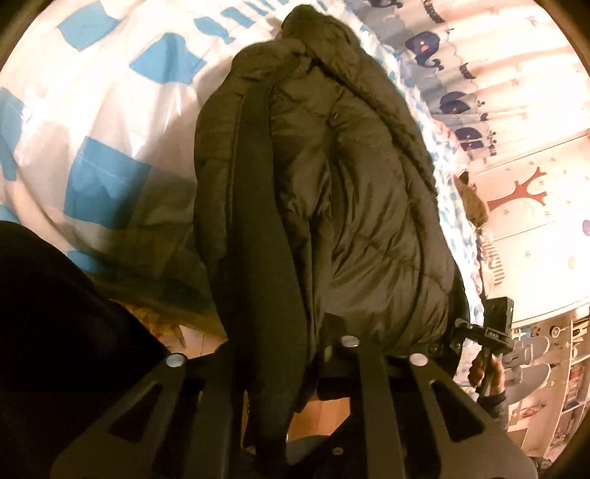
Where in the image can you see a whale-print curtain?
[461, 74]

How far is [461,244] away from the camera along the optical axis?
0.73 meters

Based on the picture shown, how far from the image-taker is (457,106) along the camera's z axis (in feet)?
3.08

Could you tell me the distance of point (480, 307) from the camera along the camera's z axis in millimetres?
716

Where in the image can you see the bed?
[111,111]

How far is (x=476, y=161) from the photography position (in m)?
1.26

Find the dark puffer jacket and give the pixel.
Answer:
(361, 206)

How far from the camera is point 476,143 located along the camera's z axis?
114.3 centimetres

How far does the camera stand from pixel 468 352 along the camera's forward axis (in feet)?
2.39

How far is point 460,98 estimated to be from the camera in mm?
870

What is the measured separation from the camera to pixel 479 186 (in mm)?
1280
